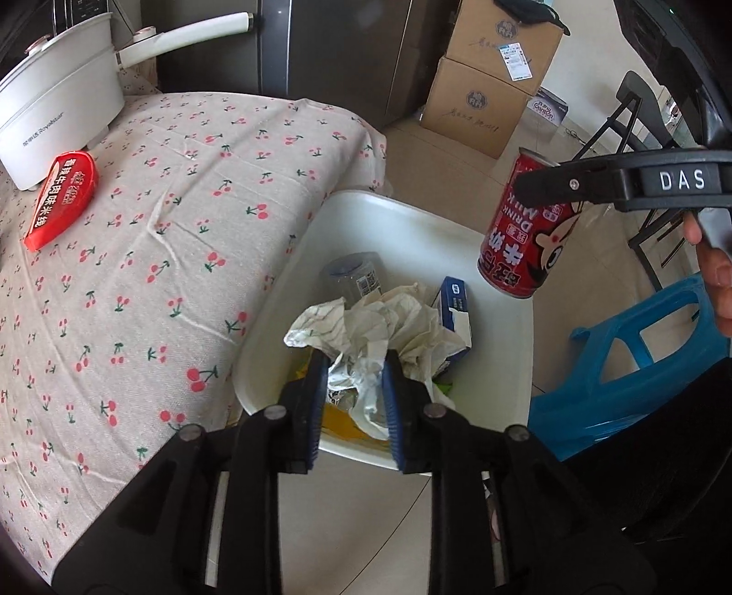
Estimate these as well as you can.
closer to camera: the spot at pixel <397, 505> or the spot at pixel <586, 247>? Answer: I'd say the spot at pixel <397, 505>.
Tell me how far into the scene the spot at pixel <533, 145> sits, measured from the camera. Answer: Estimated at 1089 mm.
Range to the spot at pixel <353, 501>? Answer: It's 335 mm away.
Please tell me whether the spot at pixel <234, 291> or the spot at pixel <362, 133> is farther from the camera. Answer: Looks like the spot at pixel <362, 133>.
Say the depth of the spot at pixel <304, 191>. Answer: About 184 mm from the camera.
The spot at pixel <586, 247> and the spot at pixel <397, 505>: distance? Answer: Around 990 mm.
